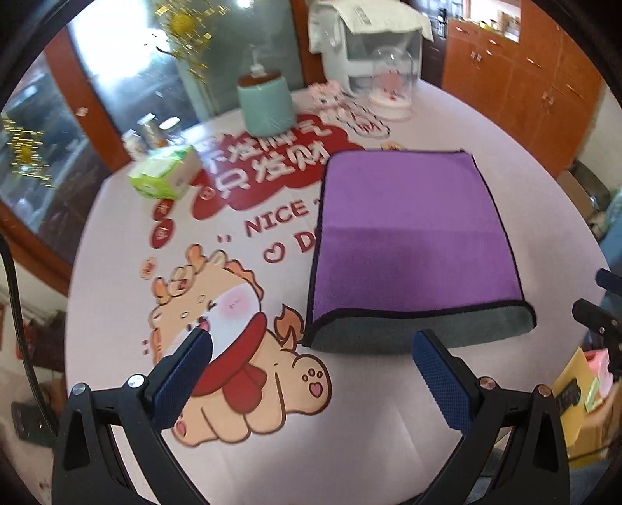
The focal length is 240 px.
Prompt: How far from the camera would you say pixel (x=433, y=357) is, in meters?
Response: 0.089m

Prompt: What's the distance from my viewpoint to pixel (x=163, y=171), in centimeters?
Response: 34.9cm

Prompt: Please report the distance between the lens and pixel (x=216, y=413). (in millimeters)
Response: 217mm

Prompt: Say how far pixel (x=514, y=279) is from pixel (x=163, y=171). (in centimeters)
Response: 58.6cm

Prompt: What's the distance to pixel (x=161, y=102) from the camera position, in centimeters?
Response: 47.9cm

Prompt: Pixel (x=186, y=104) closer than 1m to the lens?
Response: Yes

